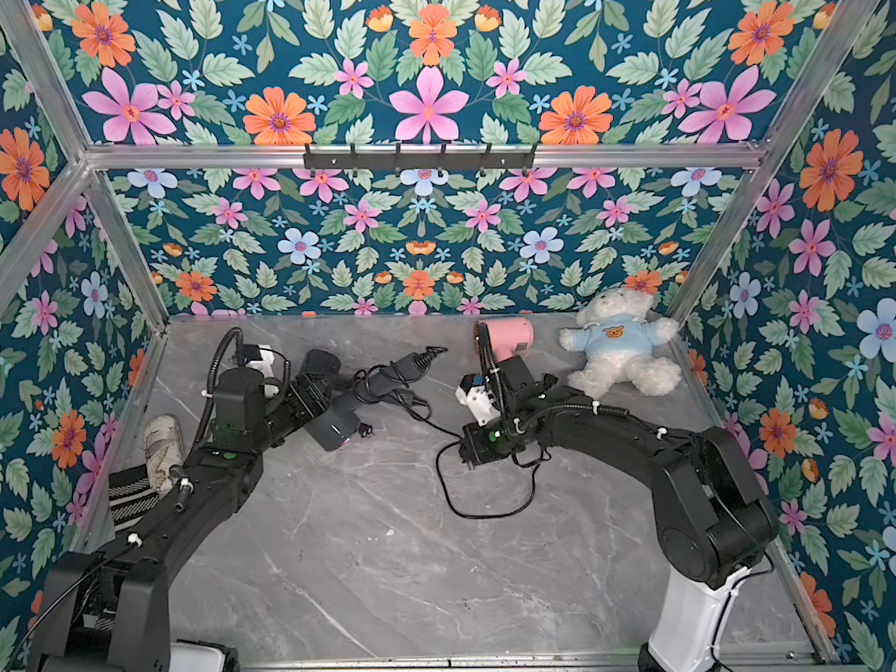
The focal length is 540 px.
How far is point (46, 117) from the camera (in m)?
0.875
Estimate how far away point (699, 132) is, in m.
0.934
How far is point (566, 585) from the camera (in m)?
0.862
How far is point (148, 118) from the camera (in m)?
0.911
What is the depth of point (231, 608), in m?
0.839
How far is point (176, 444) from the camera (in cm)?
98.3
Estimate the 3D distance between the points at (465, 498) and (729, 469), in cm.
49.7
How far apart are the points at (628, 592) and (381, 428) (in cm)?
49.6
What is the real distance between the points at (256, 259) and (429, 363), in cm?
55.7
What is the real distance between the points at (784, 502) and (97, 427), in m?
1.264
